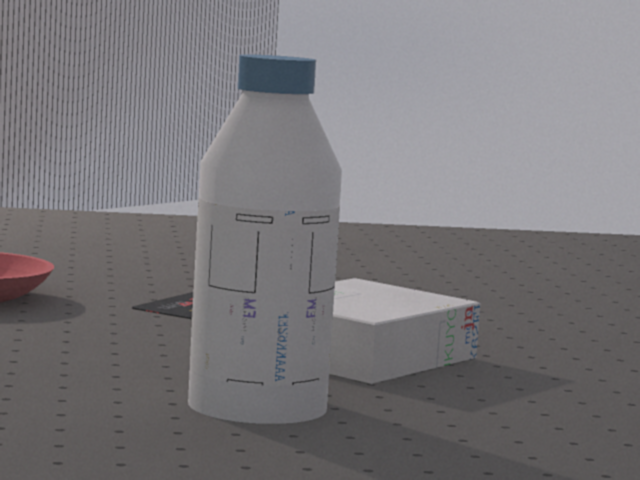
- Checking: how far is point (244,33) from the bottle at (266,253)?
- 555.4 cm
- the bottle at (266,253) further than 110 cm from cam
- nope
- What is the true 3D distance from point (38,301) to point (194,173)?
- 518.4 cm
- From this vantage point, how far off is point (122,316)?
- 85.9 cm
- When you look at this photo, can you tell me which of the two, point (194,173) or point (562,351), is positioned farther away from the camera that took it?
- point (194,173)
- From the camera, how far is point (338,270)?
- 103.2 cm
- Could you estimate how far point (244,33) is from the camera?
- 616.2 cm
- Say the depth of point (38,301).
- 88.3 cm
